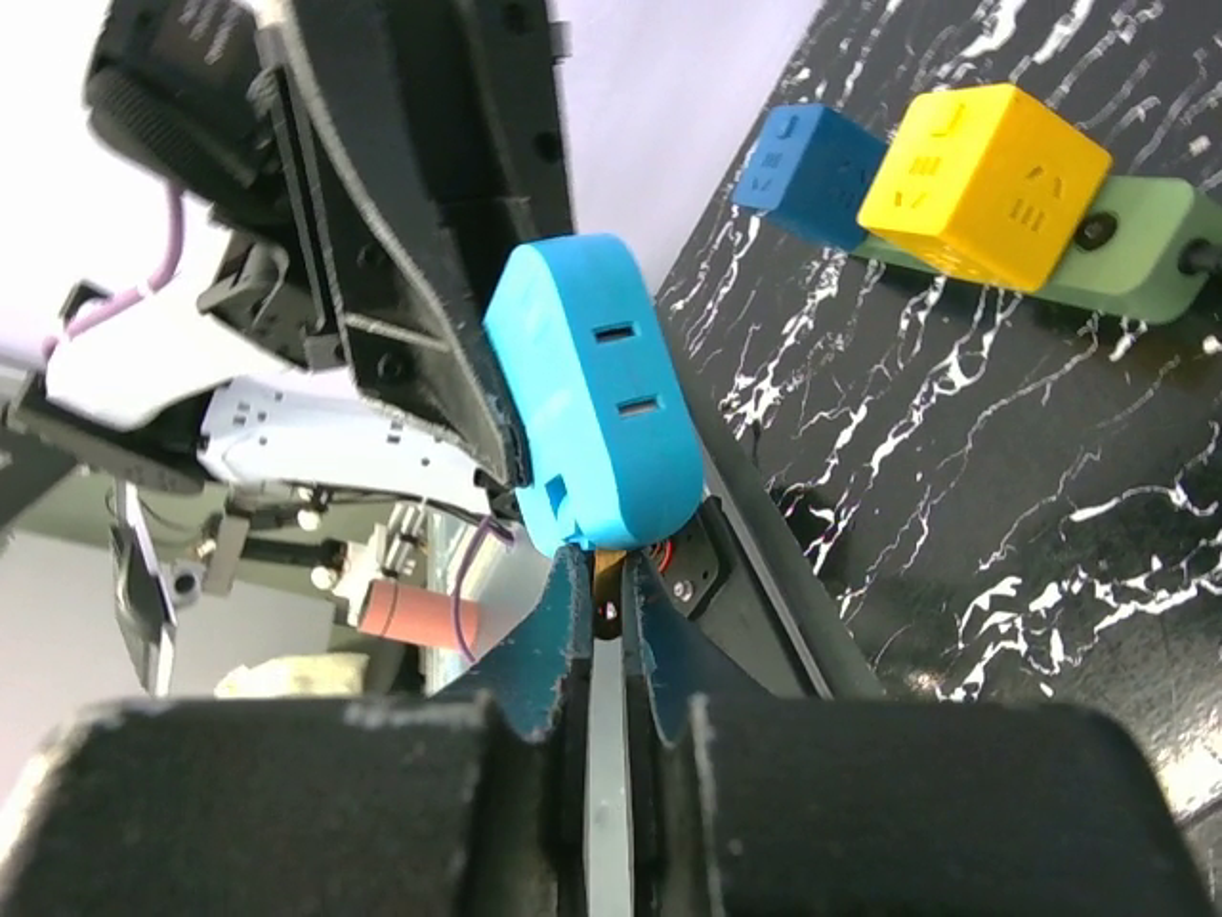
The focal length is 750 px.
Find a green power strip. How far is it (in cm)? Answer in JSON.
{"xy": [1117, 268], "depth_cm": 28.1}
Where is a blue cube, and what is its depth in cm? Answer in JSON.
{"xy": [812, 167], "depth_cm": 39.4}
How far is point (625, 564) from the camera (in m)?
0.13
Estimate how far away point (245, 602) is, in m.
2.50
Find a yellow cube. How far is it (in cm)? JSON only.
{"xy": [986, 182], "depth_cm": 27.9}
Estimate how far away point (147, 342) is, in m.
0.39
